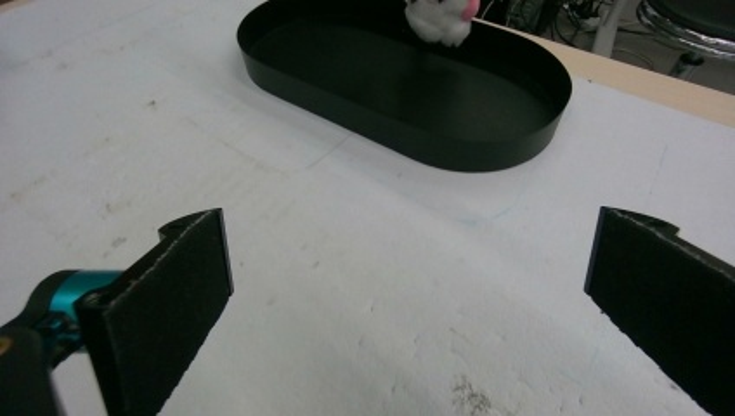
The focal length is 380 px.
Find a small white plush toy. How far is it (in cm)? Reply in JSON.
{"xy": [439, 19], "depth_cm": 29.6}
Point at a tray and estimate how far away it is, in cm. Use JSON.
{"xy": [484, 151], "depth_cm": 24.6}
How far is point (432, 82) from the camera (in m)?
0.33
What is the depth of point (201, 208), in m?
0.25
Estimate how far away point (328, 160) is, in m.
0.27
